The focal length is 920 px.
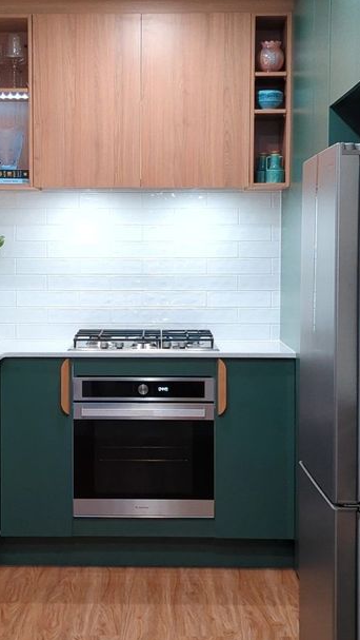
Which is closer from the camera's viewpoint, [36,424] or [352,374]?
[352,374]

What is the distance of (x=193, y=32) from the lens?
4.19 metres

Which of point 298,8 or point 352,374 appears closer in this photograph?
point 352,374

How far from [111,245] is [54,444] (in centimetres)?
111

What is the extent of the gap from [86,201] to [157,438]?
4.18 feet

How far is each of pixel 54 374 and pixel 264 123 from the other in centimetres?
161

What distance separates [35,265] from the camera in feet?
15.0

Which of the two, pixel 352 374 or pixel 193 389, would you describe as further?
pixel 193 389

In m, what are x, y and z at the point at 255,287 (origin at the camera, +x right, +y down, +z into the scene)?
(0.37, -0.16, 4.61)

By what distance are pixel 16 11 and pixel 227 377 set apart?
6.32 feet

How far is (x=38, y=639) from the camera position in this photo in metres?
3.27

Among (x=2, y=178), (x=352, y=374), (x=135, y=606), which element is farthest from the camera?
(x=2, y=178)

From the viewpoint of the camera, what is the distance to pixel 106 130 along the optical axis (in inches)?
166

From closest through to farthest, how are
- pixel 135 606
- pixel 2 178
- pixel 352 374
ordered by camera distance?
pixel 352 374, pixel 135 606, pixel 2 178

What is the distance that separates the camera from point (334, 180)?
8.29ft

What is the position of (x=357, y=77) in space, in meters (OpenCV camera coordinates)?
(0.54, -0.74, 2.85)

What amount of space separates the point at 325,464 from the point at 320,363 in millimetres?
290

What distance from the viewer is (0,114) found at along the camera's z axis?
444cm

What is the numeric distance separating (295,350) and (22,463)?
128cm

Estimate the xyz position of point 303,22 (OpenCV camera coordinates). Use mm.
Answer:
(519, -1252, 3915)

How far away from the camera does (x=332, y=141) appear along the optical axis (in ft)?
11.0

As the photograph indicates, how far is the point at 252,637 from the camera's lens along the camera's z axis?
3.34 metres

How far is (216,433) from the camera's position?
401 centimetres
